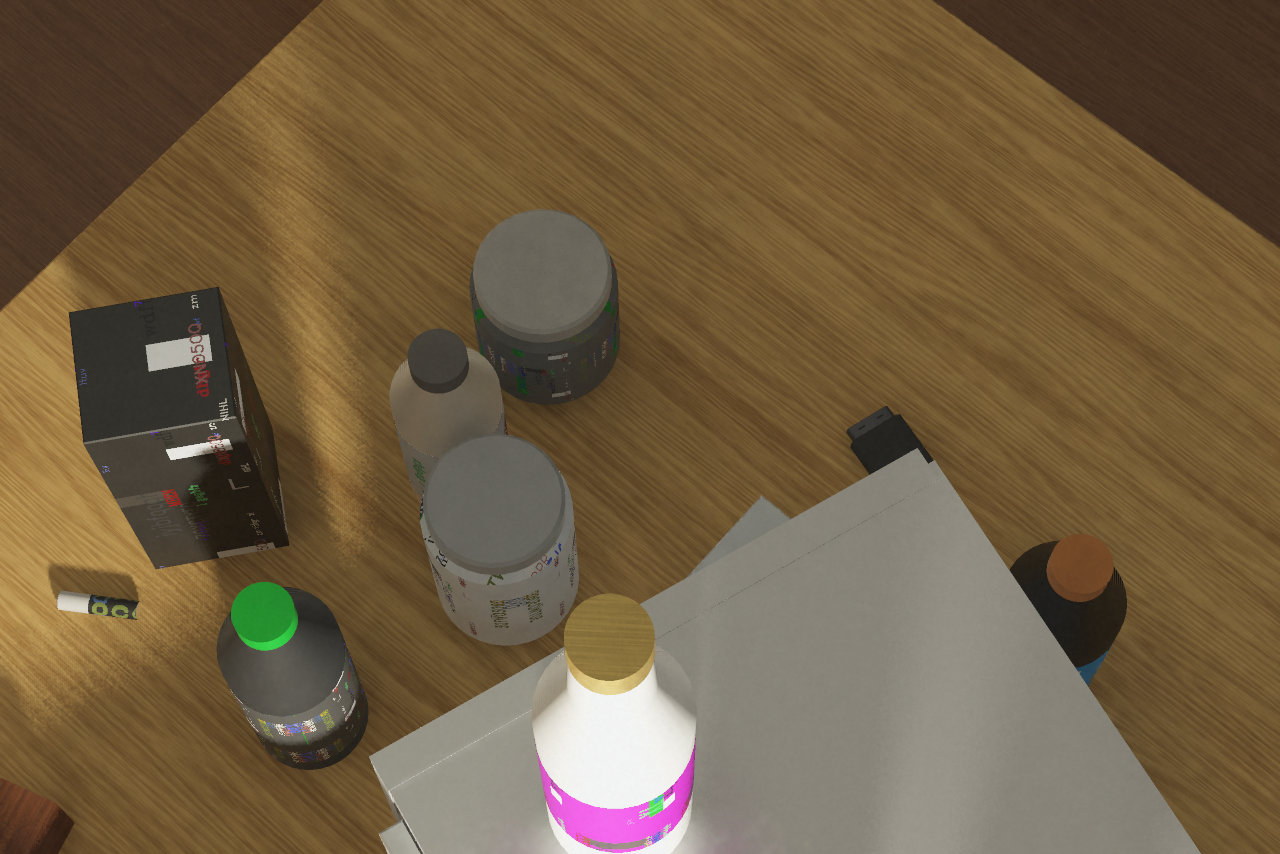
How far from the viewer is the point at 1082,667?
126.3cm

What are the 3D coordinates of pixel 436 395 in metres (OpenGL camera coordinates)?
(-0.103, 0.016, -1.277)

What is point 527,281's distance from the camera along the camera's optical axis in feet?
4.435

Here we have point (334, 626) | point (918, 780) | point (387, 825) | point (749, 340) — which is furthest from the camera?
point (749, 340)

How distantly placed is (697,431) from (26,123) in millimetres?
1026

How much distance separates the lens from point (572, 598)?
4.505 ft

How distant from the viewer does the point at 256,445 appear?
4.286 ft

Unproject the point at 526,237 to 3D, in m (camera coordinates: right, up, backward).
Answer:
(-0.061, 0.102, -1.362)

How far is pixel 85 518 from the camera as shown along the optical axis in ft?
4.620

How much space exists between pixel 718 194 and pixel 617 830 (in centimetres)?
59.6

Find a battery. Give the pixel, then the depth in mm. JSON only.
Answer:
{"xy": [98, 605], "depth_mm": 1378}

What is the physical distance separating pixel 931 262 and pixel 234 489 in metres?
0.427

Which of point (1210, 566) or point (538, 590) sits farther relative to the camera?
point (1210, 566)

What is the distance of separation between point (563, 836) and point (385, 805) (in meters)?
0.349

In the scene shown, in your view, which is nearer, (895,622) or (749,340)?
(895,622)

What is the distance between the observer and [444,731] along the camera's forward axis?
1.058 m

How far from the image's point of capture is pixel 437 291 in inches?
57.41

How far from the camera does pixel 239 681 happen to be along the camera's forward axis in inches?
48.55
